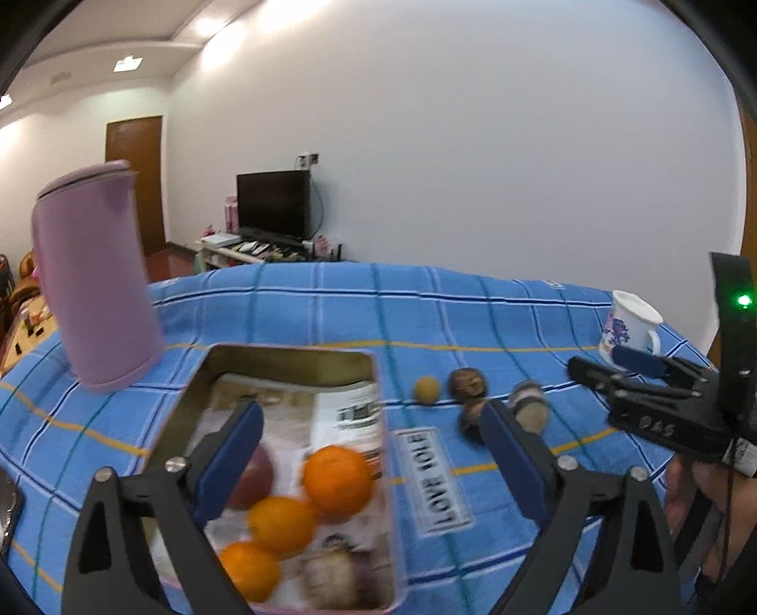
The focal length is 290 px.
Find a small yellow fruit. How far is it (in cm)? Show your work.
Position in the image: (426, 390)
Opposite edges: (427, 376), (427, 405)
Span in pixels = 405 − 376 = 29 px
Real span ≈ 2.7 cm
Depth = focal length × real span / span in pixels = 290 × 2.7 / 29 = 27.0 cm
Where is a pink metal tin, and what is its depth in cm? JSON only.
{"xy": [373, 373], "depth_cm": 24.1}
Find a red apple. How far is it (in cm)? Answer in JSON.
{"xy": [255, 478], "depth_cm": 13.8}
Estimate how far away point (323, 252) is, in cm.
158.0
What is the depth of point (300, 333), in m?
0.32
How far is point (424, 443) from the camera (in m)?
0.21
